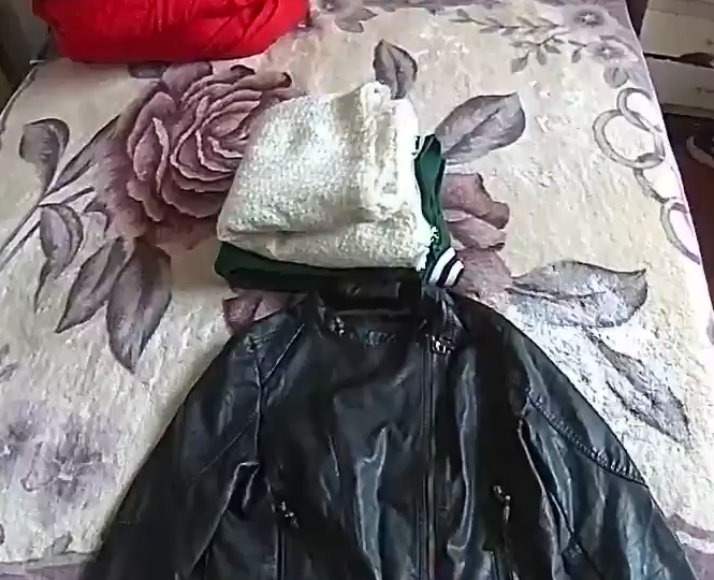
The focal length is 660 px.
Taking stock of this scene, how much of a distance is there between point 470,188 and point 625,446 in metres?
0.480

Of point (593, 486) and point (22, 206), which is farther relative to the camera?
point (22, 206)

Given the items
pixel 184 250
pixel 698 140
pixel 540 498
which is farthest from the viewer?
pixel 698 140

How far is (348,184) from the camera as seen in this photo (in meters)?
0.848

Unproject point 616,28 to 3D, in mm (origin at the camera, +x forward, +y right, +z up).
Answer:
(1308, 537, 600)

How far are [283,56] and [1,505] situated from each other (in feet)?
3.243

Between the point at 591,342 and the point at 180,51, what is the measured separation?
1021 mm

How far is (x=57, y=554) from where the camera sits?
75.7 centimetres

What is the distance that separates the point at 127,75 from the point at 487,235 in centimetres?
91.0

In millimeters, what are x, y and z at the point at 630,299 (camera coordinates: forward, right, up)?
(871, 379, -6)

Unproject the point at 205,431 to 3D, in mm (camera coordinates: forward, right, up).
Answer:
(816, -196, -172)

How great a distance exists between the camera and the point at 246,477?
77.4cm

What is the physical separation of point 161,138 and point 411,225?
2.018ft

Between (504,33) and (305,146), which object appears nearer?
(305,146)

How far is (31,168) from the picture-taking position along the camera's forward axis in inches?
48.55

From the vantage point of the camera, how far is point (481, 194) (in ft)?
3.359

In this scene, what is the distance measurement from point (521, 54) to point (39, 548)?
3.945 ft

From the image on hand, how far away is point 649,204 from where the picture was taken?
979 millimetres

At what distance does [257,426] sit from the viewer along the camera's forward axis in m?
0.816

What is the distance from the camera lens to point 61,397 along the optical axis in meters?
0.901

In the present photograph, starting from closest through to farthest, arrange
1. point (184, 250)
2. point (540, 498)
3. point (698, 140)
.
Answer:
point (540, 498)
point (184, 250)
point (698, 140)

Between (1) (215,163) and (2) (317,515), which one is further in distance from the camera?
(1) (215,163)

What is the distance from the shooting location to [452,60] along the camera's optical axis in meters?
1.260
